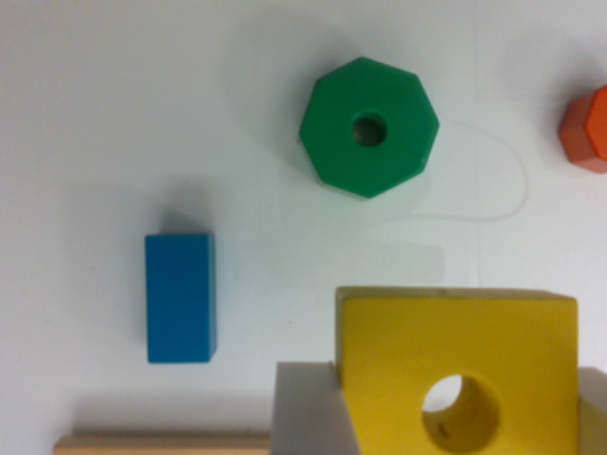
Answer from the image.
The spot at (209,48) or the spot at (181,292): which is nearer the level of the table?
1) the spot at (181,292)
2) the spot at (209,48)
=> 2) the spot at (209,48)
